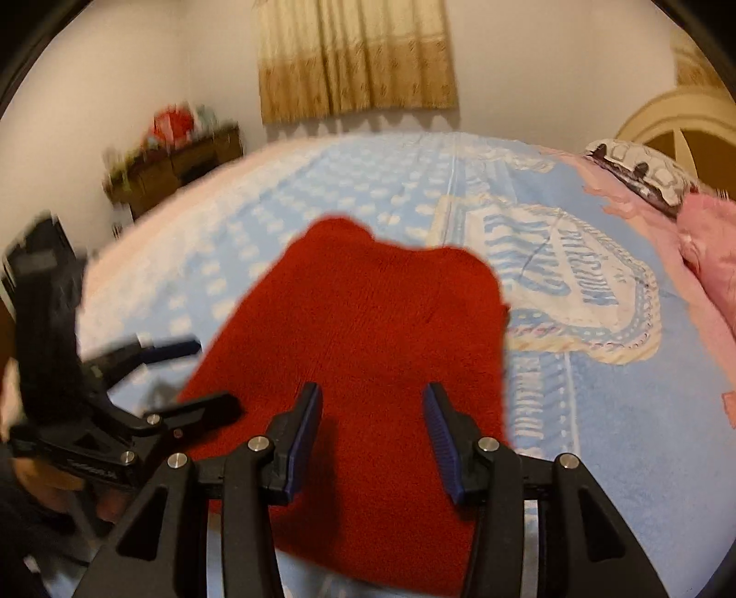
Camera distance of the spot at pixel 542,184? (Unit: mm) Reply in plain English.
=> The spot at pixel 542,184 has a depth from the camera of 459 mm.
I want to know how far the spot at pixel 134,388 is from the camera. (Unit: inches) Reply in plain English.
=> The spot at pixel 134,388 is at a depth of 7.6 in.
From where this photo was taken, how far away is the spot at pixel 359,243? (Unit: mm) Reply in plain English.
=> Along the camera's viewing axis, the spot at pixel 359,243 is 245 mm out.
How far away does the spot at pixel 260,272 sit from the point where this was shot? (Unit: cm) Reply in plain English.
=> Measured from the camera, the spot at pixel 260,272 is 31.4 cm away.
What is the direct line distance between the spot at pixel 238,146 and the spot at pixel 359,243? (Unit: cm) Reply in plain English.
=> Going straight from the spot at pixel 238,146 to the spot at pixel 359,243 covers 252.0 cm.
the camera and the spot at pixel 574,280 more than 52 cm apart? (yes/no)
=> No.
